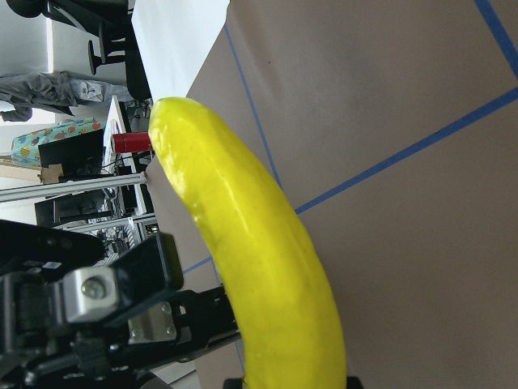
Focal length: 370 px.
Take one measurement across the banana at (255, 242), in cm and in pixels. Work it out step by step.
Real size ≈ 4.0 cm
Endpoints: (214, 259), (302, 224)
Size in pixels = √((302 − 214)² + (259 − 224)²) = 95 px
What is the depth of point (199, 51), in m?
1.07
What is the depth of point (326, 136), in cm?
54.3
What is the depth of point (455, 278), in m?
0.41
